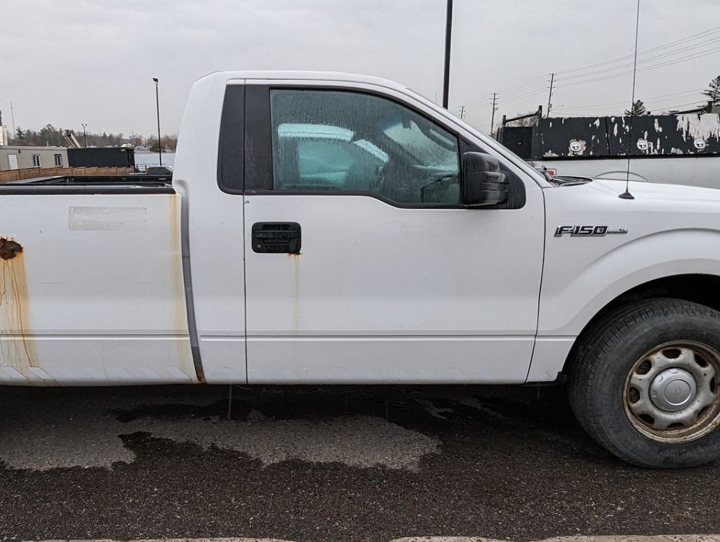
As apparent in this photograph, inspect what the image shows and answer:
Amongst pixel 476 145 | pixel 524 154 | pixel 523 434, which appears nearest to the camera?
pixel 476 145

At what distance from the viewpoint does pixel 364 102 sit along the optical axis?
3.09m

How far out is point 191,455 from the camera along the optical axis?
3.37 m

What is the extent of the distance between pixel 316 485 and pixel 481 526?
0.79 metres

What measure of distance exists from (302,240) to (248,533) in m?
1.34

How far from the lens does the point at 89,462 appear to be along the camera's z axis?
3.25 m

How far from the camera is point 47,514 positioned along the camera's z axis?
2734mm

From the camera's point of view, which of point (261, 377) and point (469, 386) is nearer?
point (261, 377)

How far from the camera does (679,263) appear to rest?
329 cm

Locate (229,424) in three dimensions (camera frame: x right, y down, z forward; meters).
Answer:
(-0.82, 0.95, 3.78)

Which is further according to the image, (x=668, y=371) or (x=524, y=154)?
(x=524, y=154)

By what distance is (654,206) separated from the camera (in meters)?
3.28

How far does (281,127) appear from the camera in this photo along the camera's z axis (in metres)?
3.02

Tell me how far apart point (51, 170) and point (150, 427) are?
10.8 metres

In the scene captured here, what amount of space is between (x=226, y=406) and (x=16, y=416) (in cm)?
137

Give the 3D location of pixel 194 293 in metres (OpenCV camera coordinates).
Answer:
(-0.81, 0.11, 2.93)

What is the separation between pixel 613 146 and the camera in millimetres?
10710

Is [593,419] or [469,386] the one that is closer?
[593,419]

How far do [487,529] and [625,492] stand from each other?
827 millimetres

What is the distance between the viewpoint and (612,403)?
11.0ft

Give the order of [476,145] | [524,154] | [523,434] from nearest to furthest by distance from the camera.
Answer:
[476,145] → [523,434] → [524,154]

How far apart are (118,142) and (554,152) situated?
72140mm

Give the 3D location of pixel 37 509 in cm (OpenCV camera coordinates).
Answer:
(-154, 114, 277)
